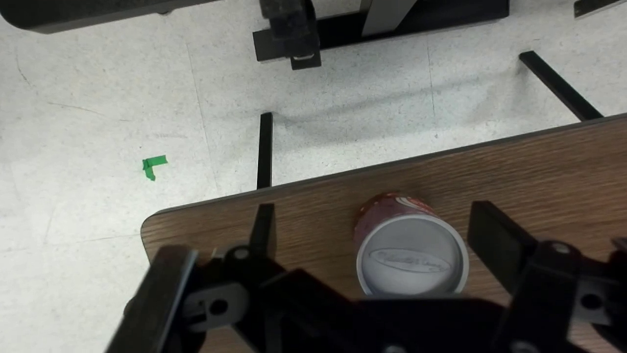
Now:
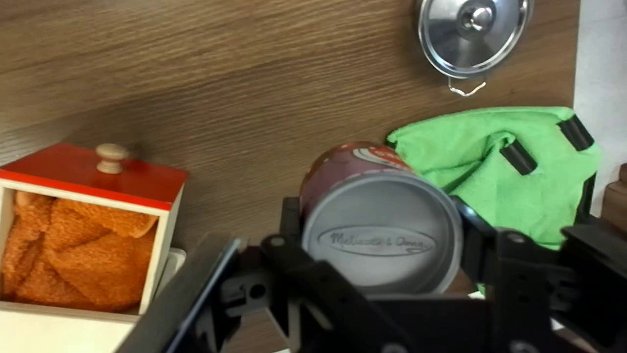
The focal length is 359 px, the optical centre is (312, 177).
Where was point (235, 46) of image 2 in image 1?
hidden
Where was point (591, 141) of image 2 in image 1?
out of view
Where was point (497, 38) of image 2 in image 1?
out of view
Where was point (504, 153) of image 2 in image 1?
out of view
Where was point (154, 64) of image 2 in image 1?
hidden
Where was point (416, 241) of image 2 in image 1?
moved
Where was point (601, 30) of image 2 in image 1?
out of view
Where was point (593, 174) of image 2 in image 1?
out of view
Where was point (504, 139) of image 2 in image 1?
out of view
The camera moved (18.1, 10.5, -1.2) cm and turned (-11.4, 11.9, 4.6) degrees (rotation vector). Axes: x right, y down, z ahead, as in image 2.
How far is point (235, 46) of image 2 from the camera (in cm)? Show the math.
Same point in image 1: hidden, so can't triangulate
Depth ≈ 31.7 cm
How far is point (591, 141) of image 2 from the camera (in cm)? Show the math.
Same point in image 1: out of view, so can't triangulate
Depth ≈ 40.2 cm
